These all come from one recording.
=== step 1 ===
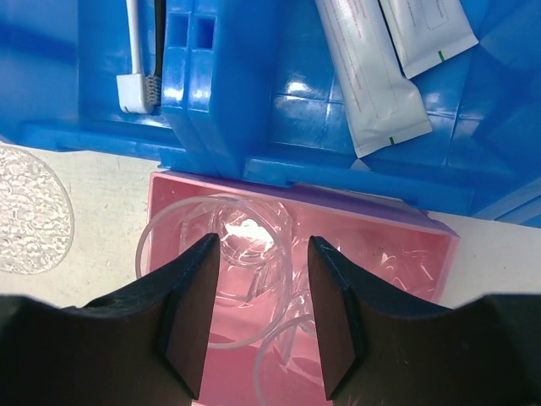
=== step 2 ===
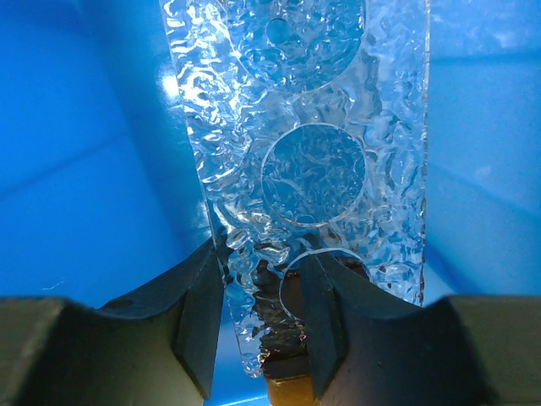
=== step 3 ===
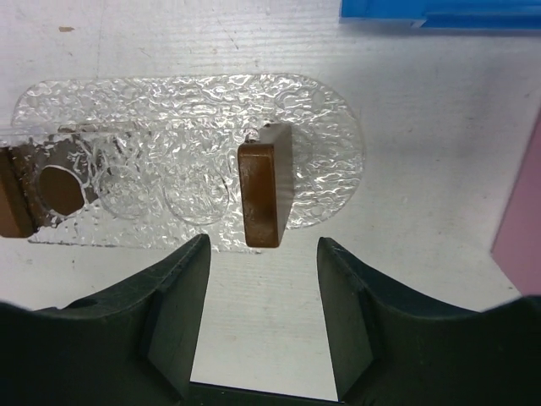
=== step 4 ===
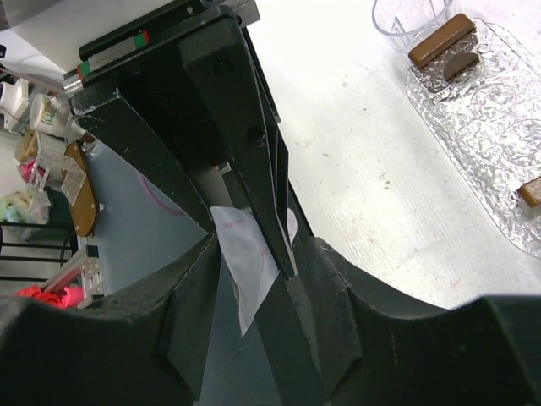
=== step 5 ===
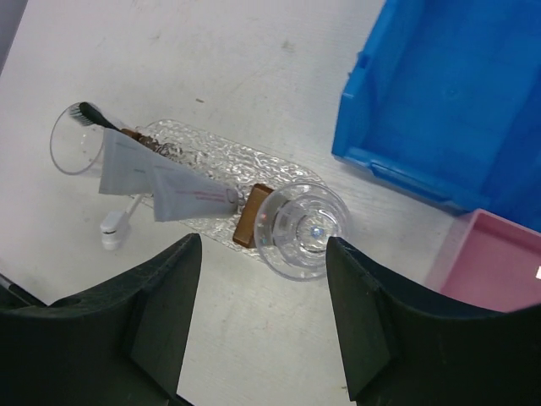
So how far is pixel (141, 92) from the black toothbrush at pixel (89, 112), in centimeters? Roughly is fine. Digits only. 24
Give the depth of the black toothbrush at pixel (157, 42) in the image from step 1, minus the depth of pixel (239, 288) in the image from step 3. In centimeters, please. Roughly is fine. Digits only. -7
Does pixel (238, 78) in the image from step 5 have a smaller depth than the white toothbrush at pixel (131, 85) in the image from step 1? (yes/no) No
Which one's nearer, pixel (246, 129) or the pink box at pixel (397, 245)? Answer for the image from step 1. pixel (246, 129)
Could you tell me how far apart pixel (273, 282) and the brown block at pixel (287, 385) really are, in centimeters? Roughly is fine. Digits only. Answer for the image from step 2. 5
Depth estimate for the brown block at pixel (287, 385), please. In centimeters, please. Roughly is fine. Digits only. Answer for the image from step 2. 14
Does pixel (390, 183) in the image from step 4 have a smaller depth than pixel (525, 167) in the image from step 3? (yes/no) No
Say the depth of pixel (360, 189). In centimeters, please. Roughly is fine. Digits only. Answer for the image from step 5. 36
